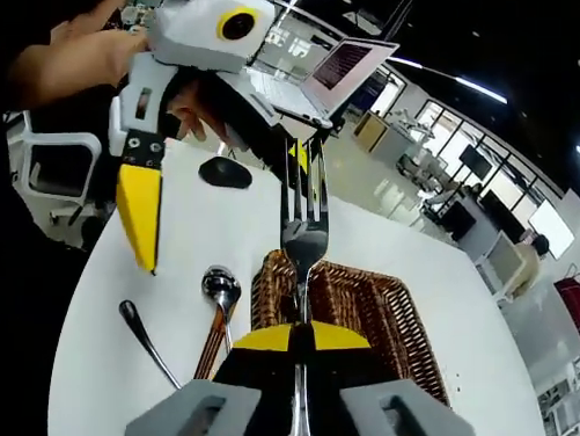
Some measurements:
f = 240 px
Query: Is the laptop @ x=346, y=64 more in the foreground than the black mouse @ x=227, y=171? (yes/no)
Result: No.
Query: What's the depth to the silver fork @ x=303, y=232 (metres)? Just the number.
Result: 0.131
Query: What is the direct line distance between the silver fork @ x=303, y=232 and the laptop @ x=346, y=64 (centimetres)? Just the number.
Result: 56.7
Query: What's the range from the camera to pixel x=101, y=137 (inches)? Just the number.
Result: 19.1
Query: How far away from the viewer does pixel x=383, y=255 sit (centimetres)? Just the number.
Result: 51.2
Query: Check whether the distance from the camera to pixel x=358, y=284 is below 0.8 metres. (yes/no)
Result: Yes.
